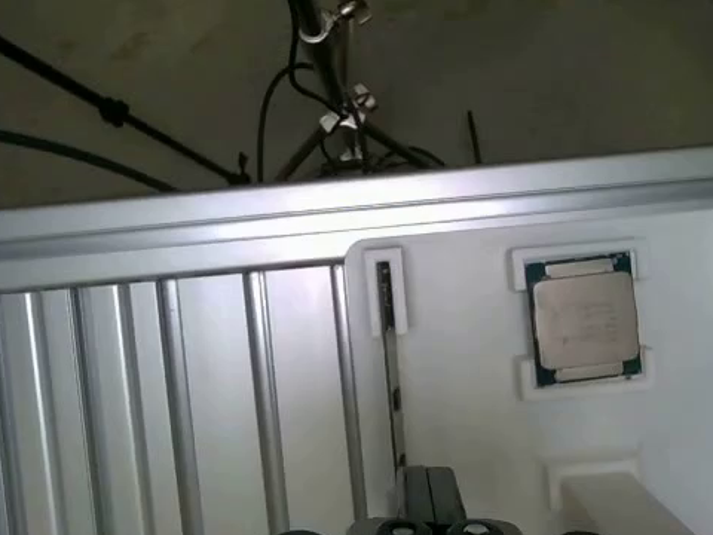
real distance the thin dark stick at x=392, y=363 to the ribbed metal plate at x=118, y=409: 13 centimetres
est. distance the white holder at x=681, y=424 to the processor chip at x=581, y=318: 7 centimetres
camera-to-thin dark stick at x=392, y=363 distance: 24 centimetres
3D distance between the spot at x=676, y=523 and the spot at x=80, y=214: 27 centimetres
